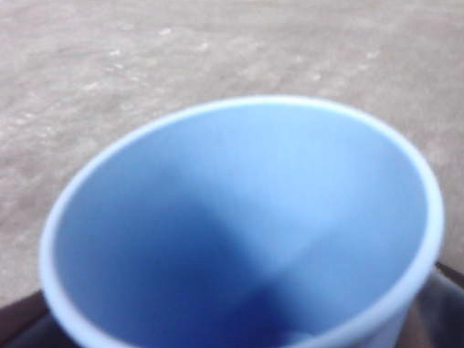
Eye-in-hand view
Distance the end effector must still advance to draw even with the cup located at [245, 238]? 8 millimeters.
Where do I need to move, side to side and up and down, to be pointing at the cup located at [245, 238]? Left 8 millimeters, up 4 millimeters.
